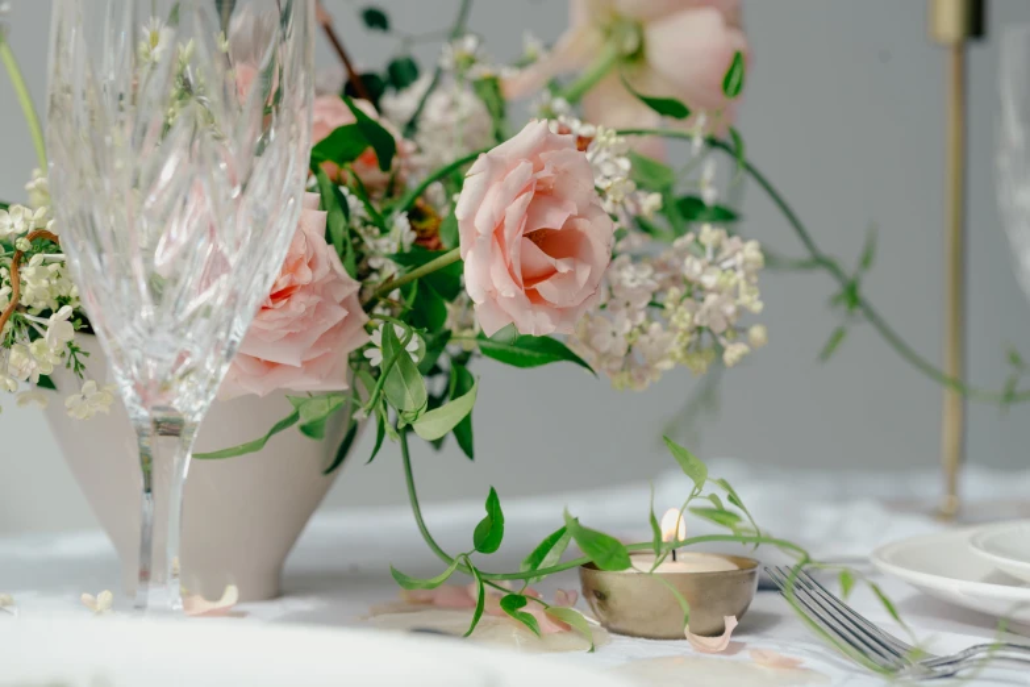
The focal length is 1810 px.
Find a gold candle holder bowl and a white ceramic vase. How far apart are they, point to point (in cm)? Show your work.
Gold candle holder bowl: pixel (661, 604), depth ≈ 59.9 cm
White ceramic vase: pixel (215, 491), depth ≈ 66.7 cm
Difference in the image plane ≈ 16.2 cm
Depth difference = 66.7 − 59.9 = 6.8 cm
Total distance = √(difference in the image plane² + depth difference²) = √(16.2² + 6.8²) = 17.6 cm
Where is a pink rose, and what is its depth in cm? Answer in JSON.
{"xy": [532, 234], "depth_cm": 61.6}
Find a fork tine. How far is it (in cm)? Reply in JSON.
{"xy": [841, 625], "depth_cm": 57.5}
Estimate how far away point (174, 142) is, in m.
0.525
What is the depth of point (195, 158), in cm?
52.7
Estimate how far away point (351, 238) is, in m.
0.660
